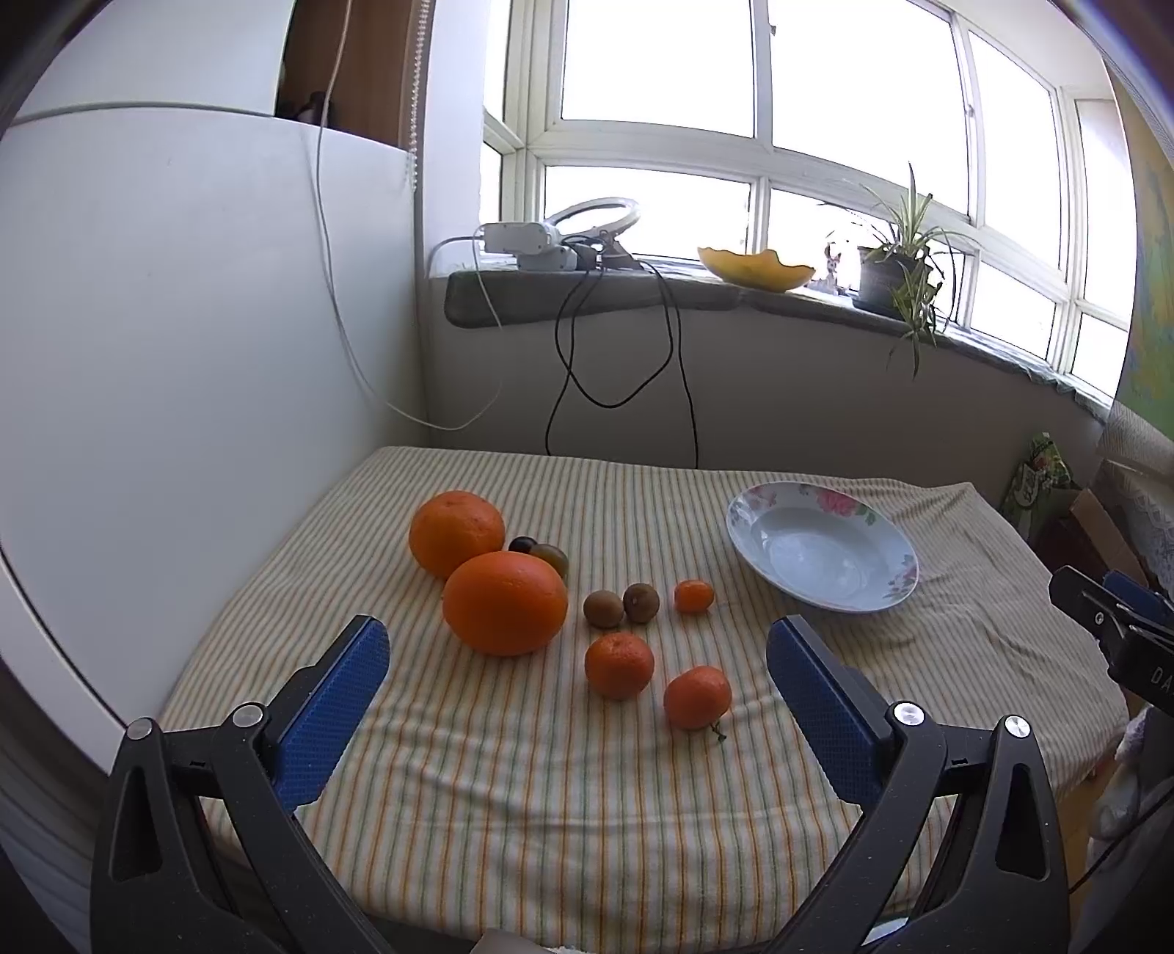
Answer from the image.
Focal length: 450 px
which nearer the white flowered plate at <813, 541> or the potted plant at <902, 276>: white flowered plate
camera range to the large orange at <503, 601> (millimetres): 246
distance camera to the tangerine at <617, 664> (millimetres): 231
